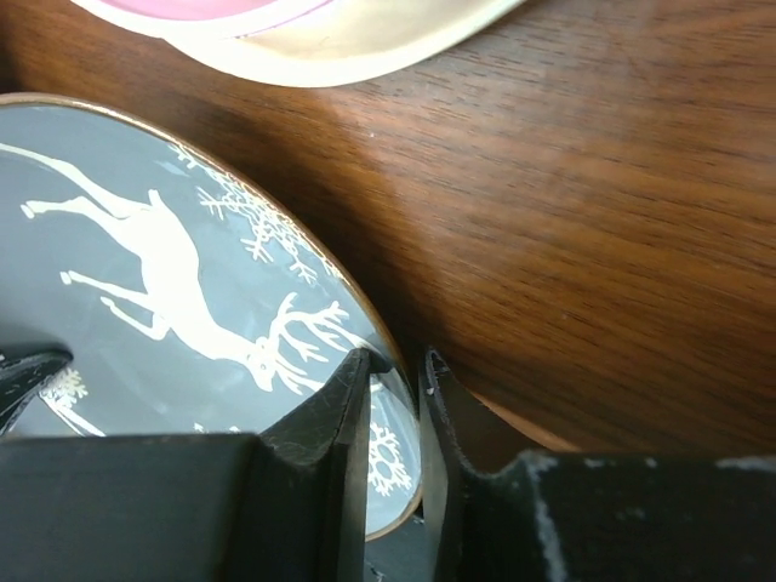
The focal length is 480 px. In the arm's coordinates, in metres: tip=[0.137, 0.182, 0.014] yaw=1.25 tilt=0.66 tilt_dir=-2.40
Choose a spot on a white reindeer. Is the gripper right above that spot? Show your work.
White reindeer: at (147, 229)
Spot straight below the gripper: (402, 347)
Error right in the image ≈ -0.087 m
Error up in the image ≈ 0.028 m
Image right, in the arm's axes = (cos(yaw), sin(yaw)) = (cos(1.25), sin(1.25)) = (0.315, 0.949)
Image up, in the arm's axes = (-sin(yaw), cos(yaw)) = (-0.949, 0.315)
Move = error right × image right + error up × image up = -0.087 × (0.315, 0.949) + 0.028 × (-0.949, 0.315) = (-0.054, -0.074) m
Goal = tip + move = (0.137, 0.182) + (-0.054, -0.074) = (0.083, 0.108) m
Distance to move = √((-0.054)² + (-0.074)²) = 0.092 m
Lined up (within 0.02 m)? 0.092 ≥ 0.02, so no
